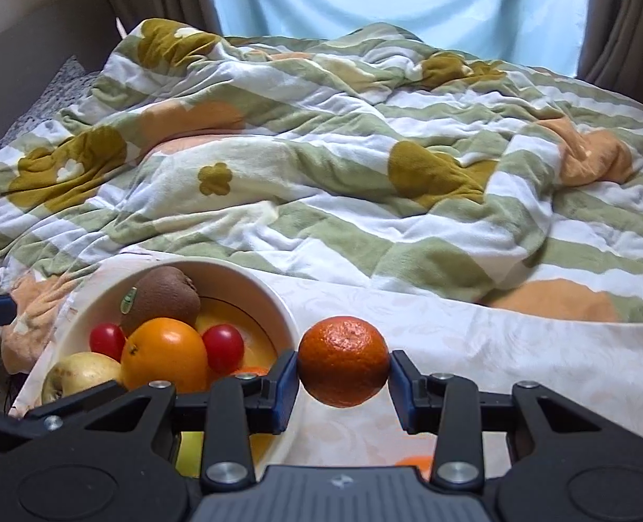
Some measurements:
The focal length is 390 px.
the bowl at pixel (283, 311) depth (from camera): 238 mm
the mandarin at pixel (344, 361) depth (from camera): 124 mm
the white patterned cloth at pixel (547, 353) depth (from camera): 232 mm
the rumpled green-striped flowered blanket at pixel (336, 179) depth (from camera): 617 mm
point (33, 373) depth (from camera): 257 mm
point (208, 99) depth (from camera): 723 mm
